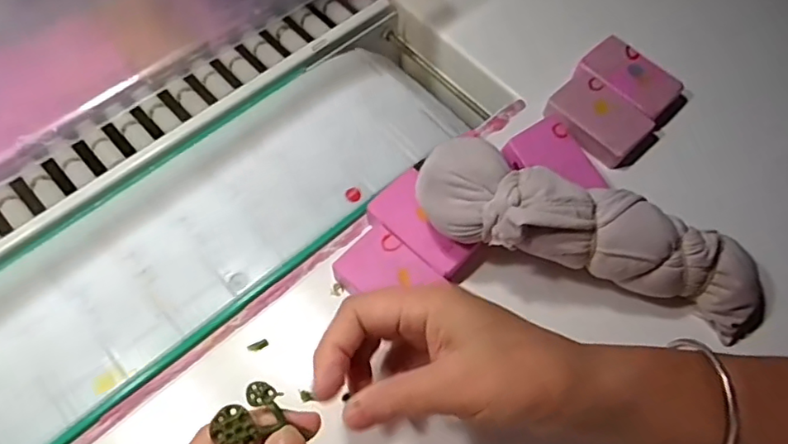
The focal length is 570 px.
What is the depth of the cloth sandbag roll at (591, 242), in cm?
34.2
